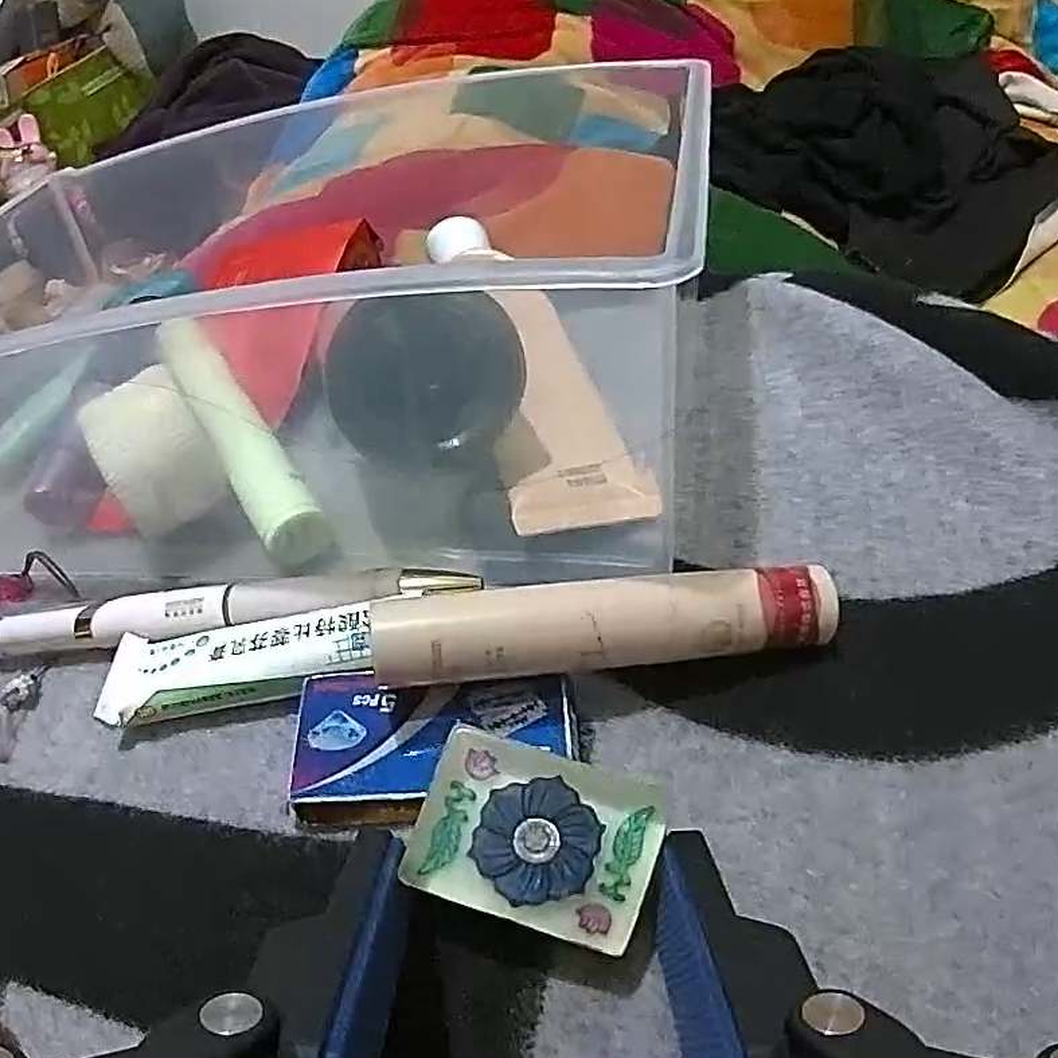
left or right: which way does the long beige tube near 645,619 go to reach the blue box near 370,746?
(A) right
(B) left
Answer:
(B) left
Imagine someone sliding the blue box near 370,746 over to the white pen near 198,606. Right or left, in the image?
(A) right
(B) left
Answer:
(B) left
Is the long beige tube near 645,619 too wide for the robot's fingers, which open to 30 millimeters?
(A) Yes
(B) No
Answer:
(B) No
